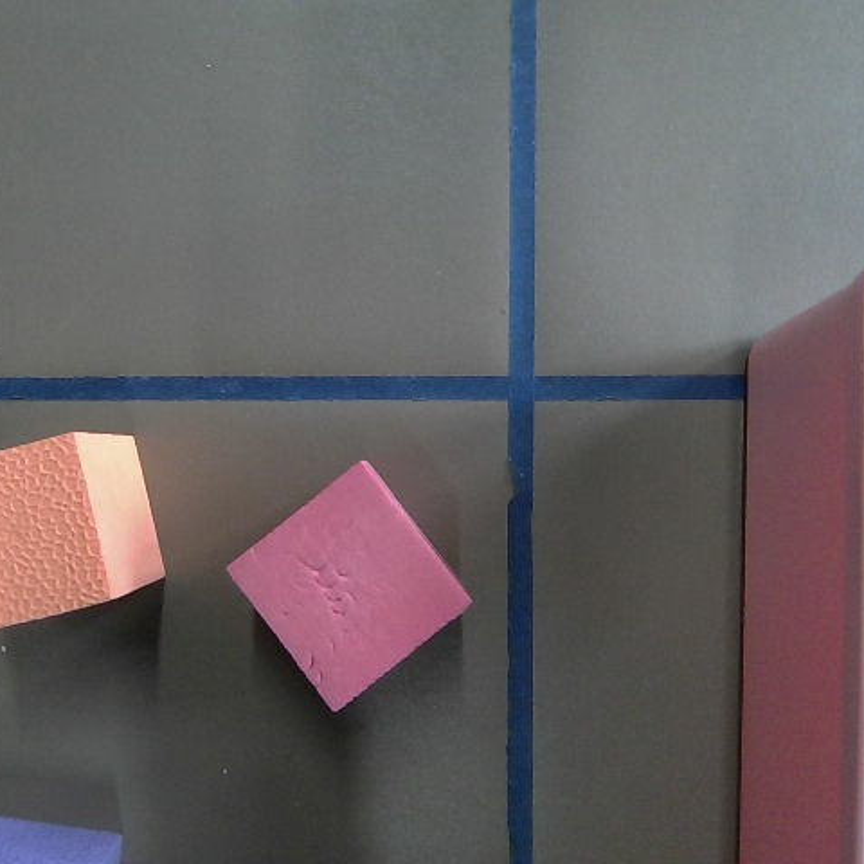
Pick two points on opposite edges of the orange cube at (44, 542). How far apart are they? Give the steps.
True size ≈ 5.9 cm
Edges: (21, 446), (61, 612)
Size in the image = sqrt((61 - 21)^2 + (612 - 446)^2) = 171 px
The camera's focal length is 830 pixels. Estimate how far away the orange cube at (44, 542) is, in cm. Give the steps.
Distance from the camera = focal length * true size / size in the image = 830 * 5.9 / 171 = 28.6 cm
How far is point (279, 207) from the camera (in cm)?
34.6
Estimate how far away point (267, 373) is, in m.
0.345
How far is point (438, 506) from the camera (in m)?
0.337
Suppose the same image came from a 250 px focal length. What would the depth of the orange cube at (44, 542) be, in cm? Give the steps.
Distance from the camera = focal length * true size / size in the image = 250 * 5.9 / 171 = 8.6 cm
